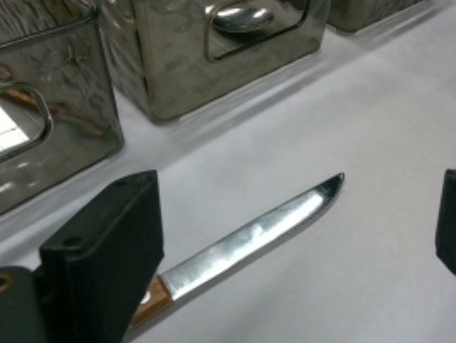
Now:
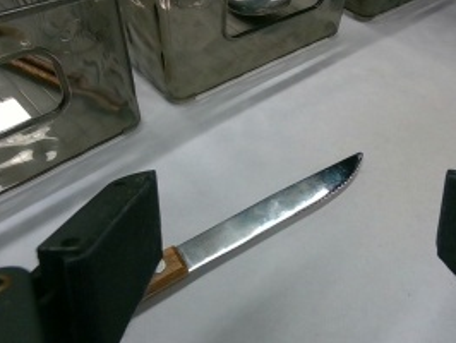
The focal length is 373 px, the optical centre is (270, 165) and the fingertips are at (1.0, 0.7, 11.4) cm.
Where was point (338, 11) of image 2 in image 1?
[321, 27]
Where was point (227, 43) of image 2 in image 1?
[210, 65]
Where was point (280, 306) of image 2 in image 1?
[264, 332]
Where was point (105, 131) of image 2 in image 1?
[89, 155]
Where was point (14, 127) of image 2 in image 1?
out of view
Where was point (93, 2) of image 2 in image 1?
[74, 34]
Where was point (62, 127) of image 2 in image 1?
[46, 154]
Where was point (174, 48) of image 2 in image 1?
[156, 72]
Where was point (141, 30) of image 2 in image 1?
[123, 53]
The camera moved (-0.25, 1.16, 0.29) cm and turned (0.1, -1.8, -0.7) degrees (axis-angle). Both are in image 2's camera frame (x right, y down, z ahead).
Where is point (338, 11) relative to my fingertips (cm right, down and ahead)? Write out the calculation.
In image 1: (321, 27)
Lens distortion: small
Corrected for the turn = (321, 27) rotated by (-0.1, 1.8, 0.7) degrees = (335, 28)
Shift in y = 28 - 11 = 17 px
Pixels from centre = 28 - 165 = -137 px
Depth = (focal length * move down - pixels from centre * move ahead) / shift = (373 * 1.16 - (-137) * 0.29) / 17 = (432.68 - (-39.73)) / 17 = 472.41 / 17 = 27.8 cm
Right of the camera = (x - centre x) * depth / focal length = (338 - 270) * 27.8 / 373 = 5.1 cm
Down from the camera = (y - centre y) * depth / focal length = (11 - 165) * 27.8 / 373 = -11.5 cm
Offset = (right, down, depth) - fingertips = (5.1, -11.5, 27.8) - (1.0, 0.7, 11.4) = (4.1, -12.2, 16.4) cm
Between the fingers? no
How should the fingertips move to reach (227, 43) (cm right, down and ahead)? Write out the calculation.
In image 1: (210, 65)
Lens distortion: small
Corrected for the turn = (210, 65) rotated by (-0.1, 1.8, 0.7) degrees = (223, 65)
Shift in y = 65 - 43 = 22 px
Pixels from centre = 65 - 165 = -100 px
Depth = (focal length * move down - pixels from centre * move ahead) / shift = (373 * 1.16 - (-100) * 0.29) / 22 = (432.68 - (-29)) / 22 = 461.68 / 22 = 21.0 cm
Right of the camera = (x - centre x) * depth / focal length = (227 - 270) * 21.0 / 373 = -2.4 cm
Down from the camera = (y - centre y) * depth / focal length = (43 - 165) * 21.0 / 373 = -6.9 cm
Offset = (right, down, depth) - fingertips = (-2.4, -6.9, 21.0) - (1.0, 0.7, 11.4) = (-3.4, -7.6, 9.6) cm
Between the fingers? no
